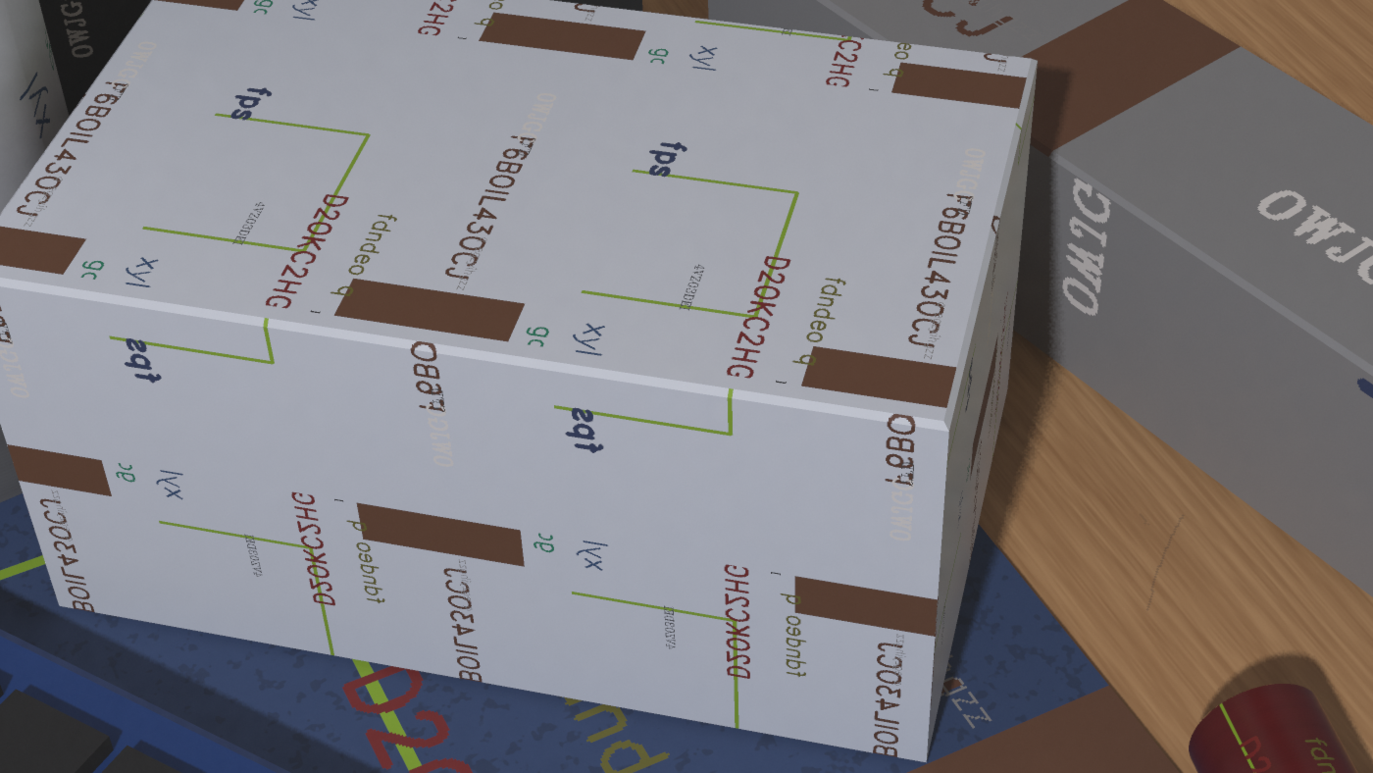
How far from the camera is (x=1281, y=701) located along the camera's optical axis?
0.30m

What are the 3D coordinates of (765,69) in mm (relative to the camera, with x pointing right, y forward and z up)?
(11, 325, 44)

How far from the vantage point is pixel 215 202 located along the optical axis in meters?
0.31

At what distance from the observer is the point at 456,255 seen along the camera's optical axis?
11.76 inches

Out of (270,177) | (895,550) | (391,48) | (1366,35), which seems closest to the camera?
(895,550)

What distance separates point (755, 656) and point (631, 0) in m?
0.13

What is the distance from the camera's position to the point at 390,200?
30.7 cm

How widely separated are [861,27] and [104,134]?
4.90 inches

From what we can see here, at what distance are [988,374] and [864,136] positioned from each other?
1.47 inches

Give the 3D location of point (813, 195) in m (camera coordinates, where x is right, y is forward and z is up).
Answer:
(0.016, 0.305, 0.025)

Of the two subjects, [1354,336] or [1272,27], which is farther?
[1272,27]

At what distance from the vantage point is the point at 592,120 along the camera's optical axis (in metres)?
0.32

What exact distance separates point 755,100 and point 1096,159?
6.1cm

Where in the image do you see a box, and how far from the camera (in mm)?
[528, 348], 286 mm

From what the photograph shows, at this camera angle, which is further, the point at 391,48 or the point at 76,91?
the point at 76,91

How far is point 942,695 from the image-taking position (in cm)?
32.8

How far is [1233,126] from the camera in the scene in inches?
14.04

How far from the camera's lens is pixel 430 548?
1.027 ft
